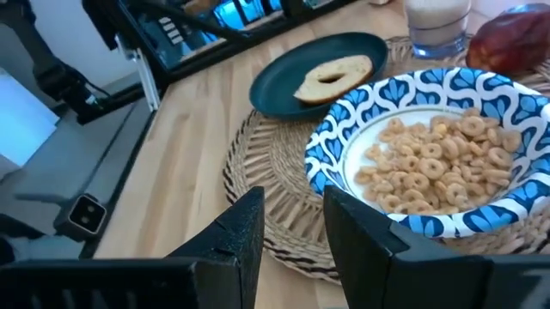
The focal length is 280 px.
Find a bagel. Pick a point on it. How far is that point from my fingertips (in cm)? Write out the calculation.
Where the fingertips would meet: pixel (297, 201), depth ~ 10.9 cm
Bagel: pixel (342, 73), depth ~ 36.4 cm
Forward = object depth - fingertip depth = 36.4 - 10.9 = 25.5 cm
Right of the fingertips ~ 8.4 cm
Down from the fingertips ~ -12.5 cm
Total distance = sqrt(forward**2 + right**2 + down**2) = sqrt(25.5**2 + 8.4**2 + (-12.5)**2) = 29.6 cm
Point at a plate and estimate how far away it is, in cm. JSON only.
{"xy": [418, 94], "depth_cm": 27.0}
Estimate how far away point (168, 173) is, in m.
0.41
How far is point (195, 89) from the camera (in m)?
0.61
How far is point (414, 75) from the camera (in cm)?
26.8
